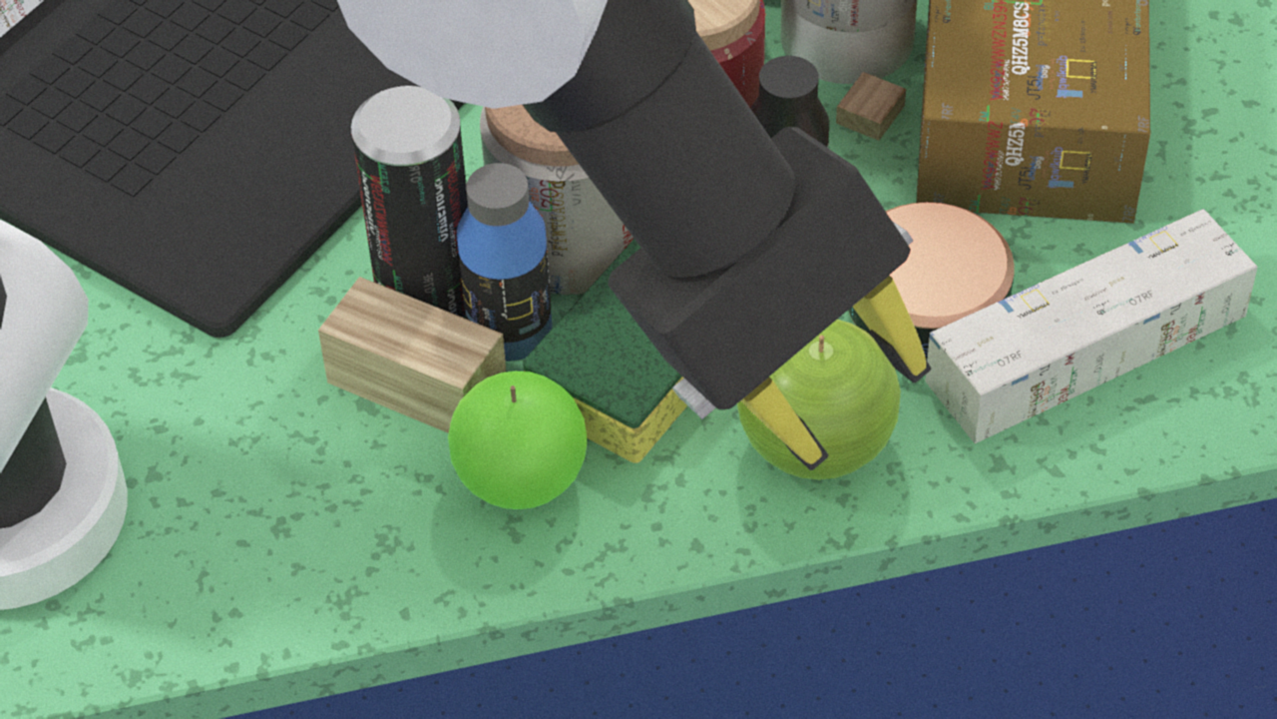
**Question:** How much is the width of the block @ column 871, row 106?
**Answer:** 0.03 m

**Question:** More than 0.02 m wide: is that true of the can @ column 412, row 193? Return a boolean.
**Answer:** true

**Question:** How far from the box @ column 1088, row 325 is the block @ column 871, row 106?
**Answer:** 0.20 m

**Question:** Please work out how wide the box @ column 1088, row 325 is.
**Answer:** 0.06 m

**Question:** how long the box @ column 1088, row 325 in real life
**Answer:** 0.17 m

